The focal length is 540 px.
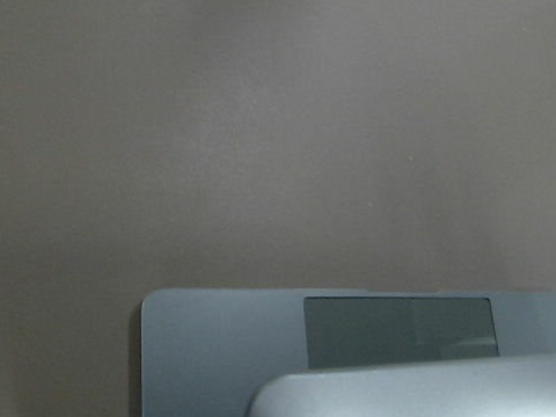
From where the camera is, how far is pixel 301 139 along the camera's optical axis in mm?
324

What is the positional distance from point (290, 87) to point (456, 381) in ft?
0.652

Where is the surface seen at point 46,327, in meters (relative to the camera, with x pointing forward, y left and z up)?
(0.231, 0.101, -0.052)

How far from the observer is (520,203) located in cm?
40.0

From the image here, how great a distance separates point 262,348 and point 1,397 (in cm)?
11.7

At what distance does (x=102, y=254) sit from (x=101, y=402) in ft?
0.219

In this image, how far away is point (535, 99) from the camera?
44.5 cm

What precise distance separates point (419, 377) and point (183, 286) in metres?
0.122

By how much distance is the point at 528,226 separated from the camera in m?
0.397

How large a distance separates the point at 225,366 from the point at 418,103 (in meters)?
0.230

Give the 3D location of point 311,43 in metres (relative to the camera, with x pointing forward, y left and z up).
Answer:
(0.349, -0.021, 0.105)

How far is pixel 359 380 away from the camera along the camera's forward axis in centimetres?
18.6

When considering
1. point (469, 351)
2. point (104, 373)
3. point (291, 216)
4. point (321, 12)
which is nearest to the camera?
point (104, 373)

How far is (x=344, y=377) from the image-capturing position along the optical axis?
184mm

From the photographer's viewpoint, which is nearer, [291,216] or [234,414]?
[234,414]

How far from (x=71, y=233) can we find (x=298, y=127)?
14.6 centimetres

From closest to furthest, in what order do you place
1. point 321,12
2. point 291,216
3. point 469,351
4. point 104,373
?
1. point 104,373
2. point 291,216
3. point 469,351
4. point 321,12

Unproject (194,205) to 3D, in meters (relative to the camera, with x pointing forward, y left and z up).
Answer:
(0.279, 0.044, 0.001)

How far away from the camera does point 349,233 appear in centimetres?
32.0

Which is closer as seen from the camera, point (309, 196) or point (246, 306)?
point (246, 306)

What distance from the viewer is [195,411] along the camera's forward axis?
0.791 feet

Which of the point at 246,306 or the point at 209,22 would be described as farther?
the point at 209,22

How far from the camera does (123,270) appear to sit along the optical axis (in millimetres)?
253
